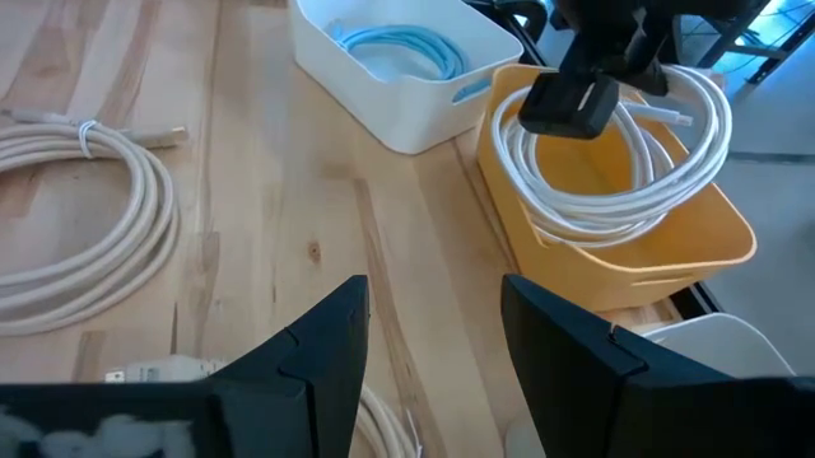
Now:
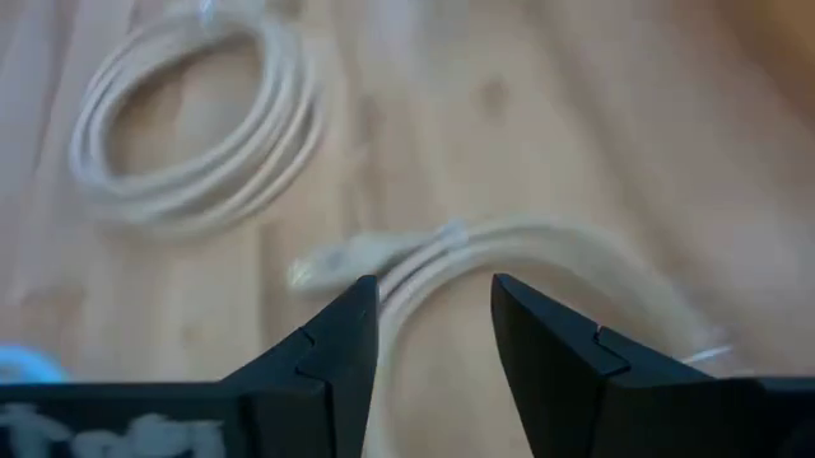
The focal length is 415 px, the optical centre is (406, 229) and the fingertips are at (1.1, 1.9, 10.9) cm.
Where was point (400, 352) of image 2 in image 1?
out of view
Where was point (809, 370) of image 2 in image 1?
out of view
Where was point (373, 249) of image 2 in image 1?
[187, 370]
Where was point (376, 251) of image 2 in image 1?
[189, 371]
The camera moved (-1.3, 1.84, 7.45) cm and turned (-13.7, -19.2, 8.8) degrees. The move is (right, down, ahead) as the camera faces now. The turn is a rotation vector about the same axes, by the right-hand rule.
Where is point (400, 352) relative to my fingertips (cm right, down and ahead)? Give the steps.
In image 1: out of view, so can't triangulate
Depth by eye ≈ 16.5 cm
Right of the camera = (x − centre x) × depth ÷ focal length = (400 − 406) × 16.5 ÷ 415 = -0.2 cm
Down from the camera = (y − centre y) × depth ÷ focal length = (352 − 229) × 16.5 ÷ 415 = 4.9 cm
From the fingertips = (right, down, depth) − fingertips = (-0.2, 4.9, 16.5) − (1.1, 1.9, 10.9) = (-1.3, 3.0, 5.6) cm
Between the fingers? no
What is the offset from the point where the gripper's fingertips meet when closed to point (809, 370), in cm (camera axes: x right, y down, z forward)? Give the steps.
In image 1: out of view, so can't triangulate
Depth by eye ≈ 14.3 cm
Right of the camera ≈ 14.1 cm
Down from the camera ≈ 4.9 cm
From the fingertips = (right, down, depth) − fingertips = (14.1, 4.9, 14.3) − (1.1, 1.9, 10.9) = (13.0, 3.0, 3.4) cm
Between the fingers? no
